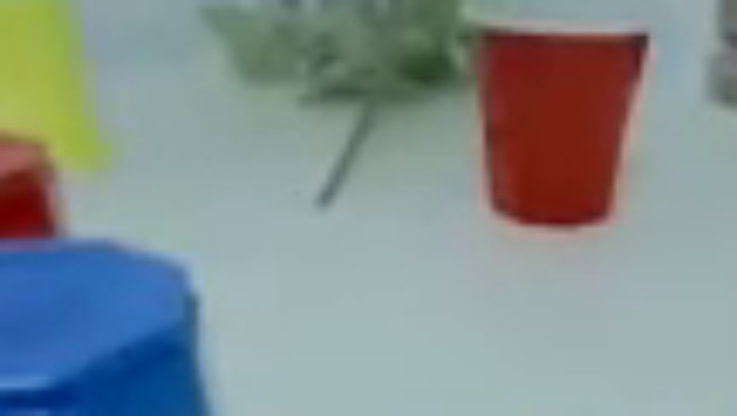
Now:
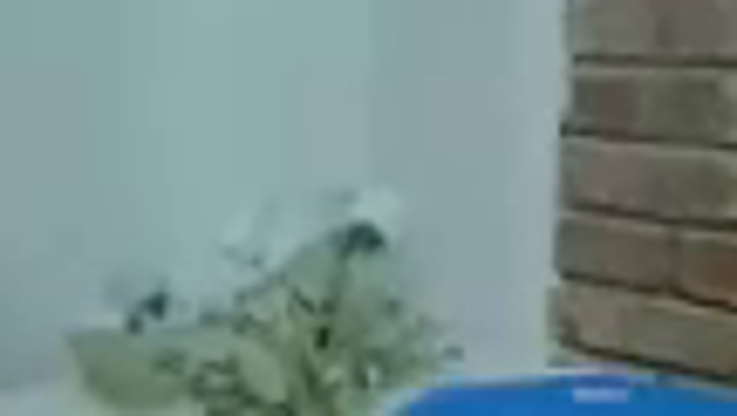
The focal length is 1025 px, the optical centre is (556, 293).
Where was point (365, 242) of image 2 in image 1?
out of view
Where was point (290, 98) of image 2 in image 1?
out of view
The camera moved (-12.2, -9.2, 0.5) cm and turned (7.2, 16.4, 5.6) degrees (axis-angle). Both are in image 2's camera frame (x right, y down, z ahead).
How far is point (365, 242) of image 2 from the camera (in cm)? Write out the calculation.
In image 1: out of view, so can't triangulate
Depth by eye ≈ 55.1 cm
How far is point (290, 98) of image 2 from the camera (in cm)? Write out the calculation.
In image 1: out of view, so can't triangulate
Depth by eye ≈ 68.9 cm
